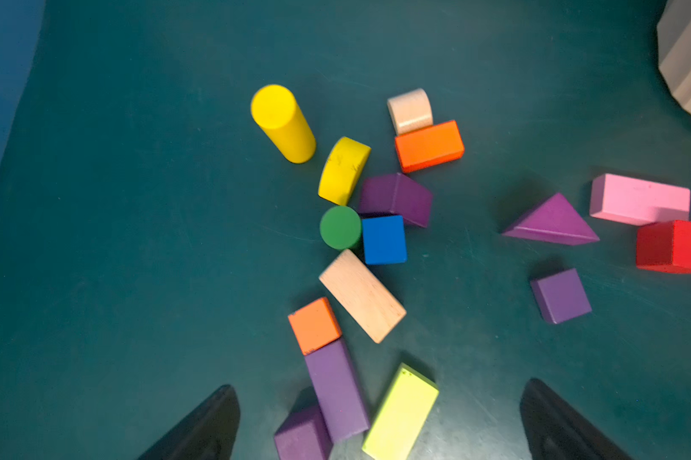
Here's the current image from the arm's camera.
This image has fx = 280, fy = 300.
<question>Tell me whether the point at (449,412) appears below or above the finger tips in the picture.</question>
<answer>In the picture, the point at (449,412) is below the finger tips.</answer>
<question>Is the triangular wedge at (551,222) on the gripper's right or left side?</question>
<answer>Easy: right.</answer>
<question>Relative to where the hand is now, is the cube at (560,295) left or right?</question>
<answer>I'd say right.</answer>
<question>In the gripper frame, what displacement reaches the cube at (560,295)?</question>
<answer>Move the gripper 5.2 inches to the right, 1.8 inches down and 3.9 inches forward.</answer>
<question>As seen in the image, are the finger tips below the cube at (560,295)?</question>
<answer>Yes.</answer>
